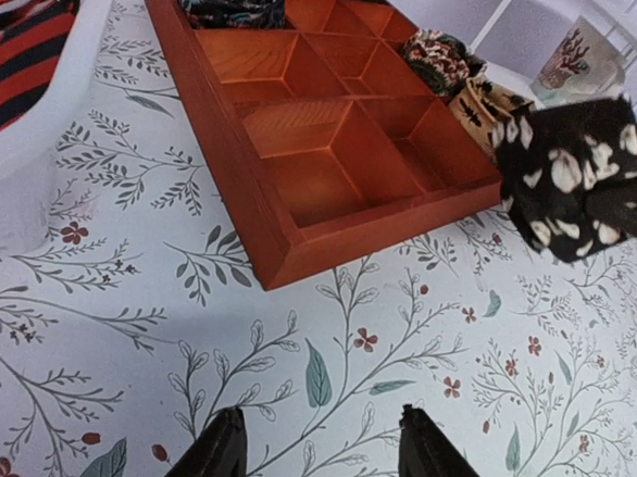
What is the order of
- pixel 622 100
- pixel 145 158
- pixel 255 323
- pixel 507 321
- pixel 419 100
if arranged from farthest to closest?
1. pixel 419 100
2. pixel 507 321
3. pixel 145 158
4. pixel 255 323
5. pixel 622 100

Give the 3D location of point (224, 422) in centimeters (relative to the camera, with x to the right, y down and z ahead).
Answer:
(-2.3, 4.5, 8.2)

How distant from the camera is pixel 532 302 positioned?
26.2 cm

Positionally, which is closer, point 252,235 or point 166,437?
point 166,437

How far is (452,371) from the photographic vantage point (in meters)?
0.204

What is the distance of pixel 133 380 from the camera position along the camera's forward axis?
14.3 centimetres

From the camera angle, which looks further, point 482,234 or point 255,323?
point 482,234

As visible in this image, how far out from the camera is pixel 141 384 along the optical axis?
0.144m

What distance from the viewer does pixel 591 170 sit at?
0.127 m

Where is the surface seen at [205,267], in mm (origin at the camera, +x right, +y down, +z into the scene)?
(-58, 15, 185)

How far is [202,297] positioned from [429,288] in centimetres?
14.1

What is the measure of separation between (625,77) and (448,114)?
0.301 metres

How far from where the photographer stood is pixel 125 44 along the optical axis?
25.4 centimetres

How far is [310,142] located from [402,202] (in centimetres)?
8.9

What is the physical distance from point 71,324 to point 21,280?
3.7cm

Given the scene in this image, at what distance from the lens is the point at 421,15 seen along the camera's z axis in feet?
1.532

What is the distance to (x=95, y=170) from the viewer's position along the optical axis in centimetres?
18.9

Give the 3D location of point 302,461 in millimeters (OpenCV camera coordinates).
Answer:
(-7, 103, 150)

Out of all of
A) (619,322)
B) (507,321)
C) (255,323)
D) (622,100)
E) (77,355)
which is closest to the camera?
(622,100)

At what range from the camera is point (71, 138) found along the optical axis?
193 mm

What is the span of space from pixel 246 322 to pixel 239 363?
2.1 cm

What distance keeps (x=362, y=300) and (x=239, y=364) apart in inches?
3.13

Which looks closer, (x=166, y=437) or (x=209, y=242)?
(x=166, y=437)
